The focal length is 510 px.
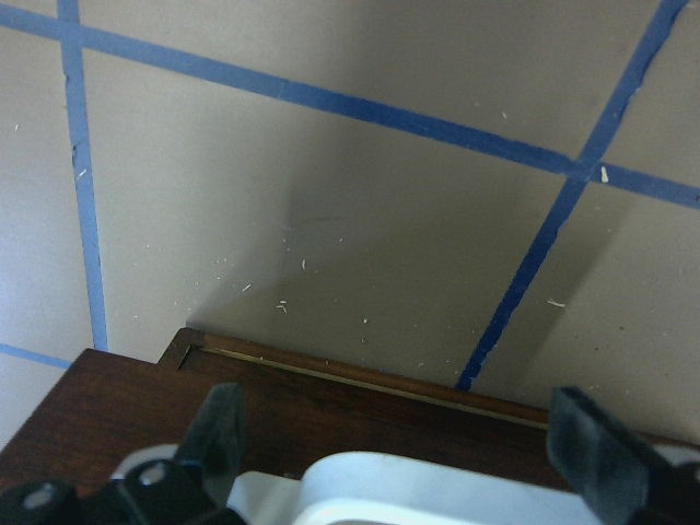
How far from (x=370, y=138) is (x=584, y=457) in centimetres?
16.4

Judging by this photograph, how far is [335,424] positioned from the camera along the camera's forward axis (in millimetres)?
283

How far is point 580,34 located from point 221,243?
19.9cm

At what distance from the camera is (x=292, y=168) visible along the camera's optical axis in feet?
0.824

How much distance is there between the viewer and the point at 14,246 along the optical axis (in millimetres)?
306

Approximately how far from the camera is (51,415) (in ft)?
0.751

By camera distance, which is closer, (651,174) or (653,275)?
(651,174)

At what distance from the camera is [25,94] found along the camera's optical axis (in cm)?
24.7

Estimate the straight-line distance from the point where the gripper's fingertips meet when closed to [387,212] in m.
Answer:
0.117

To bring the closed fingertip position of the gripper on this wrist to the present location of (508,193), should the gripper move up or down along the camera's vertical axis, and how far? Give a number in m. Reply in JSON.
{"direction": "up", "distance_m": 0.071}

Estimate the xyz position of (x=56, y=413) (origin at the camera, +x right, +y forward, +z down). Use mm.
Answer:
(-136, 230, 69)

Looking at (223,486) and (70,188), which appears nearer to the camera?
(223,486)

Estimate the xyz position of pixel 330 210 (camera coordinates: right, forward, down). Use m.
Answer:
(-0.014, 0.262, -0.026)

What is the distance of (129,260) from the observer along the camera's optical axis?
300mm

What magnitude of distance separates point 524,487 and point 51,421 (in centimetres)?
20.0

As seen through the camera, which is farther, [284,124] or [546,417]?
[546,417]

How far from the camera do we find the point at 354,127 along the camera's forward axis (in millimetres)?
235

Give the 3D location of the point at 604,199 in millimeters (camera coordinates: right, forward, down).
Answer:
(115, 239, -29)

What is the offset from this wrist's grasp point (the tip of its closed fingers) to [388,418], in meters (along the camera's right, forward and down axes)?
(0.006, 0.136, 0.052)

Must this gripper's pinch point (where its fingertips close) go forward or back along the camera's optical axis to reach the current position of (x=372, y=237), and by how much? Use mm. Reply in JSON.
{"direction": "forward", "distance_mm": 109}

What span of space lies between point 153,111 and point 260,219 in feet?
0.239

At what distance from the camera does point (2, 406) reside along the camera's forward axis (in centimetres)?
40.7

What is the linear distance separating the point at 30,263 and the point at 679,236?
36.1cm

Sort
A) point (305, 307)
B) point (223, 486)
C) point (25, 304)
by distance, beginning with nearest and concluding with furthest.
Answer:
point (223, 486) → point (305, 307) → point (25, 304)

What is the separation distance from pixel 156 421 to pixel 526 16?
0.235 metres

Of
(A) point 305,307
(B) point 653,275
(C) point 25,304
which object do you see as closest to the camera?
(B) point 653,275

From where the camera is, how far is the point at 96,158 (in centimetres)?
26.3
